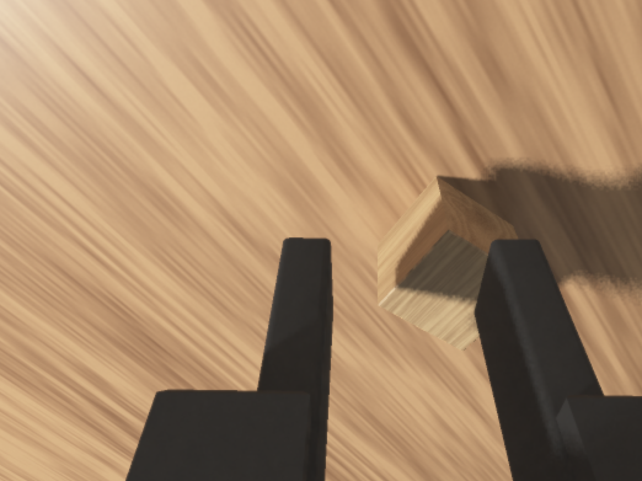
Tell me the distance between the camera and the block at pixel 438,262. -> ~109 mm
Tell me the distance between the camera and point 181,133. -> ~126 mm
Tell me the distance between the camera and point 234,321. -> ~162 mm
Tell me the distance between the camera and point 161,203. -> ~139 mm
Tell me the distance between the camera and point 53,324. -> ~169 mm
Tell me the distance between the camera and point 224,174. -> ~132 mm
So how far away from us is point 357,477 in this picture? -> ~205 mm
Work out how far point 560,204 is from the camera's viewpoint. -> ~127 mm
